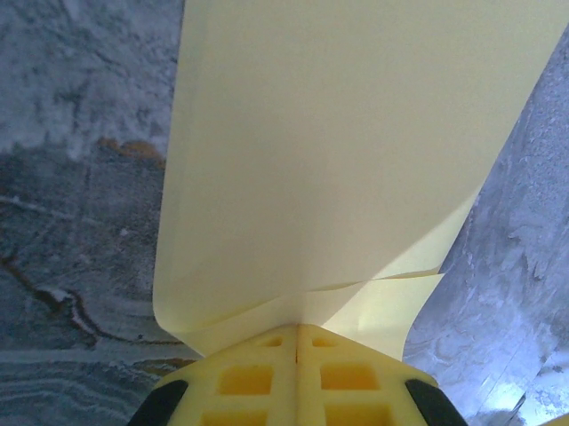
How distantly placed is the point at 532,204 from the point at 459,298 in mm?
58

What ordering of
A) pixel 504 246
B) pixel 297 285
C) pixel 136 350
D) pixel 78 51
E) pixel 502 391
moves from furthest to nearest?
1. pixel 502 391
2. pixel 504 246
3. pixel 297 285
4. pixel 136 350
5. pixel 78 51

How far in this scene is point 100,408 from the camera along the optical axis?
0.066 metres

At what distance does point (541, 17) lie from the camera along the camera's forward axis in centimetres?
9.9

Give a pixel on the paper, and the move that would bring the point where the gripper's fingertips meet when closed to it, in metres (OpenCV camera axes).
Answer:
(356, 133), offset (0.013, -0.052, -0.018)

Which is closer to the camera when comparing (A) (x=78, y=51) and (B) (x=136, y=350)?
(A) (x=78, y=51)

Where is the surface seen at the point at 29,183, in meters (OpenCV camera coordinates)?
(-0.033, -0.004, 0.044)

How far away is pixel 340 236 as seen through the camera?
8.7 centimetres

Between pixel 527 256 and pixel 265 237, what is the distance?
0.194m

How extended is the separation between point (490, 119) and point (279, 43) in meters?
0.082

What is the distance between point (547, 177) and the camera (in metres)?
0.161

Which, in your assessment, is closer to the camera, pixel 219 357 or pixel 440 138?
pixel 219 357

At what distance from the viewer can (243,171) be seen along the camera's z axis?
2.44 inches

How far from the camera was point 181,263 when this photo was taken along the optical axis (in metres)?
0.063

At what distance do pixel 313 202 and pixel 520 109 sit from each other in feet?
0.291

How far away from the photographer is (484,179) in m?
0.123

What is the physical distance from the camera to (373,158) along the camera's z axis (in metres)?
0.082

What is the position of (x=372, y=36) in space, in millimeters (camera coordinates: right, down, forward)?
(16, -34, 66)
